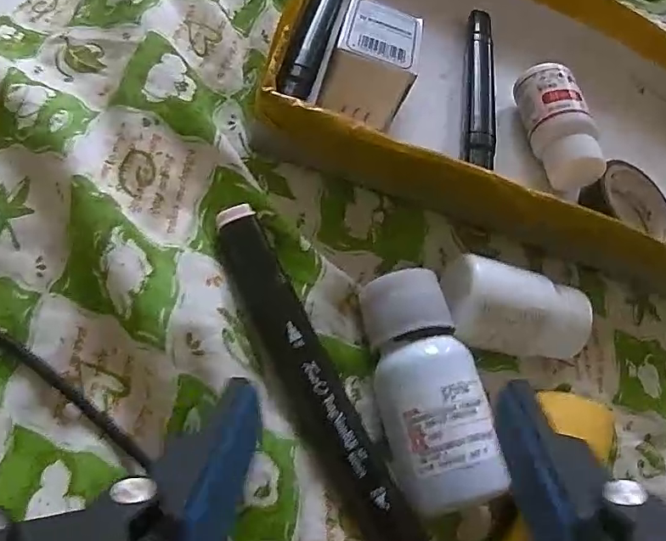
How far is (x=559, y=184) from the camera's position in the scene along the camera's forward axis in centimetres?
23.1

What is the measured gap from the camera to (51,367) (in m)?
0.132

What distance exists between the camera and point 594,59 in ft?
1.007

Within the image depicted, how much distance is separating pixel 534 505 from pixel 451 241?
0.140m

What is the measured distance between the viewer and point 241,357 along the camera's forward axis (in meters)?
0.147

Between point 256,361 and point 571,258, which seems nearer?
point 256,361

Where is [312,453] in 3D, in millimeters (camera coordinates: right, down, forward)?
(-7, 55, 152)

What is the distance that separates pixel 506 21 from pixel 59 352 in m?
0.305

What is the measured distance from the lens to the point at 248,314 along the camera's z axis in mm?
159

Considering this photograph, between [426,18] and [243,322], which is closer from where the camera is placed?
[243,322]

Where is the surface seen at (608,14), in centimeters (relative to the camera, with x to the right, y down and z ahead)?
(18.4, -17.4, 28.6)

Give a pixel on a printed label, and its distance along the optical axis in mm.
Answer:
(438,414), 150 mm

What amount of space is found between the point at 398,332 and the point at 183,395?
7.0cm

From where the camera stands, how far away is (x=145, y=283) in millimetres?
139

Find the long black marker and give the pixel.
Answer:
(335, 431)

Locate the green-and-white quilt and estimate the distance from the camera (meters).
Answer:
[46, 177], 0.146 meters

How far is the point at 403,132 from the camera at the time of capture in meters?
0.228

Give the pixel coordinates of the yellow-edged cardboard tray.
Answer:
(471, 185)

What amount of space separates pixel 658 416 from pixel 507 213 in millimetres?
121

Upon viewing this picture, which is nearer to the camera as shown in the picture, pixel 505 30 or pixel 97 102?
pixel 97 102

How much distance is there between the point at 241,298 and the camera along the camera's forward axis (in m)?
0.161
